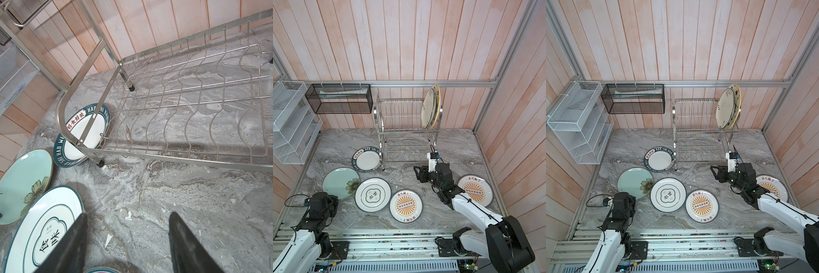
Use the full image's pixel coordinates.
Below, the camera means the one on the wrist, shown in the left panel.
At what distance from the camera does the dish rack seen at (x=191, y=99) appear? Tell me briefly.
Somewhere near 33.6 cm.

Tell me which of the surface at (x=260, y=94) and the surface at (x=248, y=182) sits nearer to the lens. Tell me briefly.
Going with the surface at (x=248, y=182).

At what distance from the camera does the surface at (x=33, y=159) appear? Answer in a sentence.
The surface at (x=33, y=159) sits about 47.2 cm away.

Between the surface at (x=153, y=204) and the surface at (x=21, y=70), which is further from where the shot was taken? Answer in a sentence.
I think the surface at (x=21, y=70).

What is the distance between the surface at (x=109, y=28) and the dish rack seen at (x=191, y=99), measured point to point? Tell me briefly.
About 37.2 cm.

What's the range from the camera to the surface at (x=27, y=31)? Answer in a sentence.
I'd estimate 61.8 cm.

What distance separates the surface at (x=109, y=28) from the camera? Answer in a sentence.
It's 50.1 cm away.

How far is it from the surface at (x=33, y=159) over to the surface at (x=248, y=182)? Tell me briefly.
Close to 54.7 cm.

